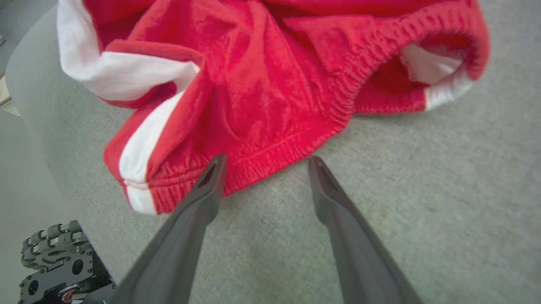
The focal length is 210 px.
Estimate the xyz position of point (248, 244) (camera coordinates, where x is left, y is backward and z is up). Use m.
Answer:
(0.010, -0.100, -0.047)

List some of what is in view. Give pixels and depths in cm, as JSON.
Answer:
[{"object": "elastic waistband", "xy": [295, 143], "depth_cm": 10.8}]

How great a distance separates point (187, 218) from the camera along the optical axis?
6.9cm

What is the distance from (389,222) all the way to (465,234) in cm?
3.0

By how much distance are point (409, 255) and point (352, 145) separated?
54mm

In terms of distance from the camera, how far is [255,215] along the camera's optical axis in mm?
104

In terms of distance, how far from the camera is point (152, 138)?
0.089 m

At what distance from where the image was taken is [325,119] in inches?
4.23

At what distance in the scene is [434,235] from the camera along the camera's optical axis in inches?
3.30

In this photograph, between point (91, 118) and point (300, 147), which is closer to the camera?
point (300, 147)

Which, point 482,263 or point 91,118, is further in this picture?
point 91,118

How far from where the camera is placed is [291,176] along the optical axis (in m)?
0.108

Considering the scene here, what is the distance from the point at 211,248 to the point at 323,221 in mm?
60

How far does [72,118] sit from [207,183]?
0.169m

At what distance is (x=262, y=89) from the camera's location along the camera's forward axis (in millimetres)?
109

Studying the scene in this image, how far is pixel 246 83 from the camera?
10.9 centimetres

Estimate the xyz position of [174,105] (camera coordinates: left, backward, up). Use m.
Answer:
(0.043, -0.094, 0.020)
